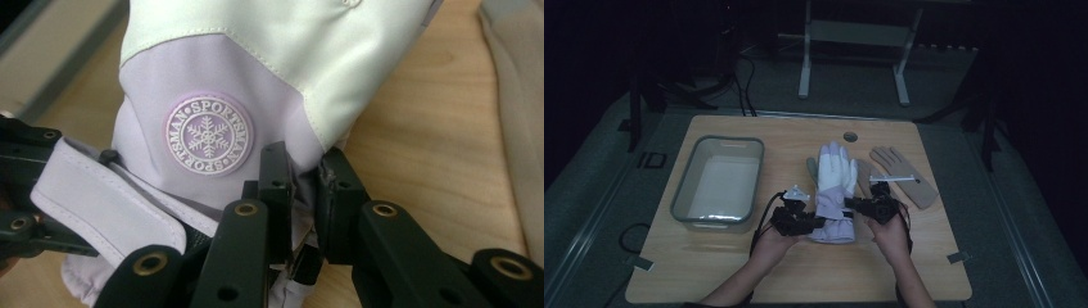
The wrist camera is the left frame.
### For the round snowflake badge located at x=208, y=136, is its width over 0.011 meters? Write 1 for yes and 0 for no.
1

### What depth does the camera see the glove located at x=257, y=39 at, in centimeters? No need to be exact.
8 centimeters.

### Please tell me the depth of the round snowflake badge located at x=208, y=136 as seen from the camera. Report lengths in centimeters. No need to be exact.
9 centimeters.

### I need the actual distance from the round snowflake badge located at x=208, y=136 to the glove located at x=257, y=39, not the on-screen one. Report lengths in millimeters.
33 millimeters.

